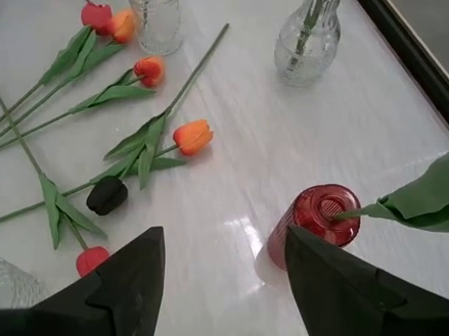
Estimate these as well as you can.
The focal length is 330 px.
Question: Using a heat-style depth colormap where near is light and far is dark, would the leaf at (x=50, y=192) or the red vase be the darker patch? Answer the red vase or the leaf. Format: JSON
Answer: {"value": "the leaf"}

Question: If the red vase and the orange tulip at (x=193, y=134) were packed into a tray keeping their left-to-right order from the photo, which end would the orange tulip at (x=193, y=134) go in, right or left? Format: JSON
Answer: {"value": "left"}

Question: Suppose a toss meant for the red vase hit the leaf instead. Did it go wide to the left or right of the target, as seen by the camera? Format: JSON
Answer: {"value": "left"}

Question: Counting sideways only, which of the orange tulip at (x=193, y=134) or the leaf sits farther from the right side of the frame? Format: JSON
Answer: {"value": "the leaf"}

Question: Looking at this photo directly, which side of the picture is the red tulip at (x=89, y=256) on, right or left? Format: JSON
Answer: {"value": "left"}

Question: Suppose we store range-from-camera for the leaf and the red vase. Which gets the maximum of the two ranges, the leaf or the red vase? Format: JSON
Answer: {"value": "the leaf"}

